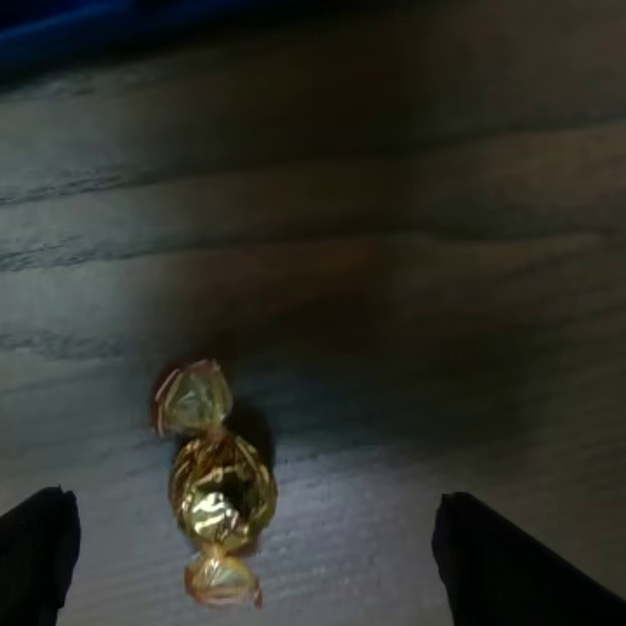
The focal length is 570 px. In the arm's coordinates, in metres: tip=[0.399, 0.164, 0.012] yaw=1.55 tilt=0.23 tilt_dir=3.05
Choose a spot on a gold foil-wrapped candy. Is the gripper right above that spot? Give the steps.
Gold foil-wrapped candy: at (216, 501)
Going straight down, the gripper lands at: (264, 440)
Offset right in the picture ≈ -0.010 m
Offset up in the picture ≈ -0.010 m
Picture right, in the arm's axes = (cos(yaw), sin(yaw)) = (cos(1.55), sin(1.55)) = (0.021, 1.000)
Picture up, in the arm's axes = (-sin(yaw), cos(yaw)) = (-1.000, 0.021)
Move = offset right × picture right + offset up × picture up = -0.010 × (0.021, 1.000) + (-0.010) × (-1.000, 0.021) = (0.010, -0.010) m
Goal = tip + move = (0.399, 0.164) + (0.010, -0.010) = (0.409, 0.154) m
Length of the move = √(0.010² + (-0.010)²) = 0.014 m
Lined up (within 0.02 m)? 0.014 < 0.02, so yes
